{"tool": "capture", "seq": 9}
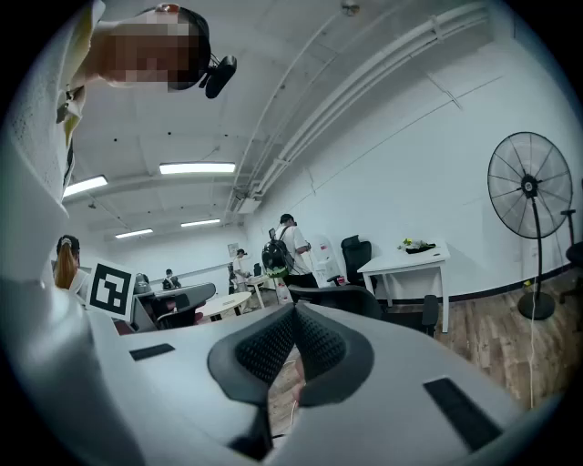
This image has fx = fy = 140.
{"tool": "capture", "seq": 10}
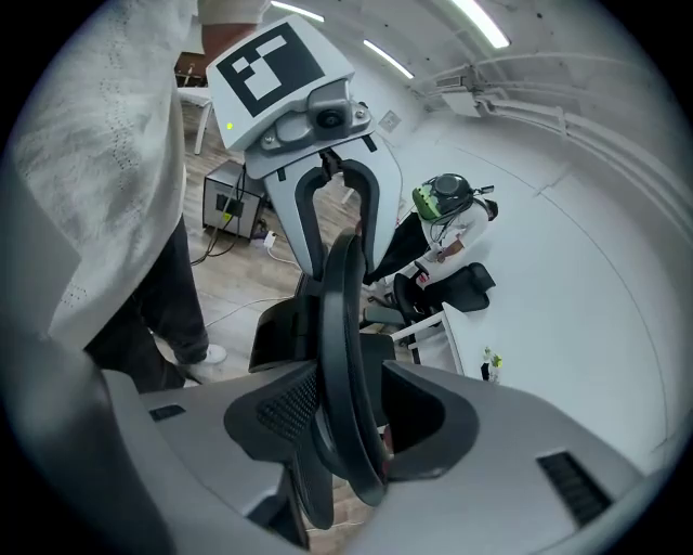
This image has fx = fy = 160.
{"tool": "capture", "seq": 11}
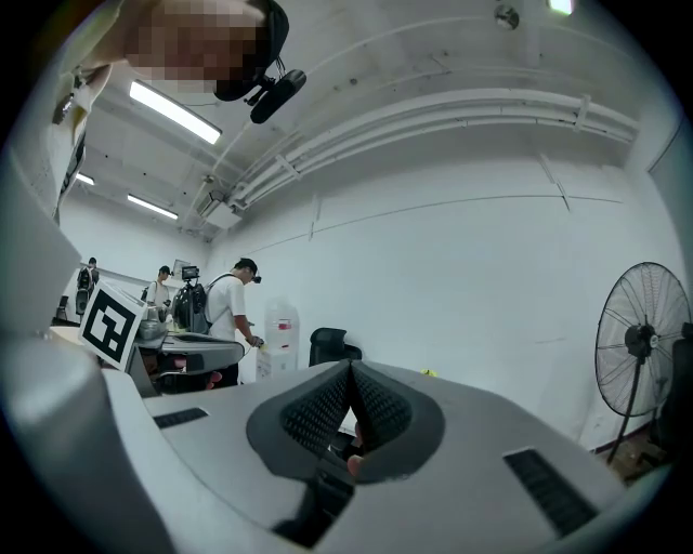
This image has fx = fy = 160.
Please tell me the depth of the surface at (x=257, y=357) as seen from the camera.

~163 centimeters

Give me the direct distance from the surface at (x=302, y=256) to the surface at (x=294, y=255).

~16 centimeters

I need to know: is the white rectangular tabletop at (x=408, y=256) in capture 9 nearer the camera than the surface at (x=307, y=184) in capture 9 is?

yes

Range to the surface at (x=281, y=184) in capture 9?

~387 centimeters

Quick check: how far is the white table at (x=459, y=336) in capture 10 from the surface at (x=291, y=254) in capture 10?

~177 centimeters

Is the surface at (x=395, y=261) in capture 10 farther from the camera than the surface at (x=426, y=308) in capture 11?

yes

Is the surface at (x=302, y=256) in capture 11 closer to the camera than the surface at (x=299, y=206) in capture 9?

yes

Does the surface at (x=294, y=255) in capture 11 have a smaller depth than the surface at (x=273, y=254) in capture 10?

no

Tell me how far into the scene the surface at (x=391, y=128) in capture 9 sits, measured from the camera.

~149 centimeters

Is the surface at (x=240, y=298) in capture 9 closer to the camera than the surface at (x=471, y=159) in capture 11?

no

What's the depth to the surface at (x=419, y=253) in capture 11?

~138 centimeters

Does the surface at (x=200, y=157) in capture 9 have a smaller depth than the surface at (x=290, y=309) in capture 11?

no

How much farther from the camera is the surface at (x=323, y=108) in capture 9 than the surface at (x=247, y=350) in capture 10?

57 centimeters

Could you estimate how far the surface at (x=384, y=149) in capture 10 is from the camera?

~11 centimeters

